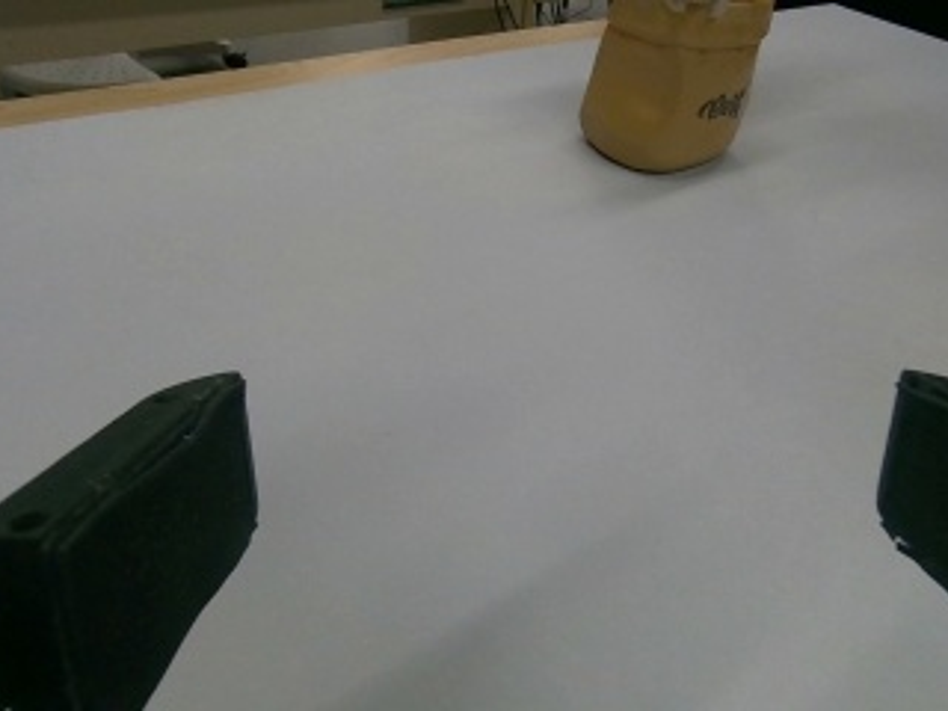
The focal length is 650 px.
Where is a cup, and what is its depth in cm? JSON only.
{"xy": [673, 90], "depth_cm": 29.2}
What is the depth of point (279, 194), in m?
0.284
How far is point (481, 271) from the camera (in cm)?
25.0
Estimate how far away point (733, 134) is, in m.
0.327
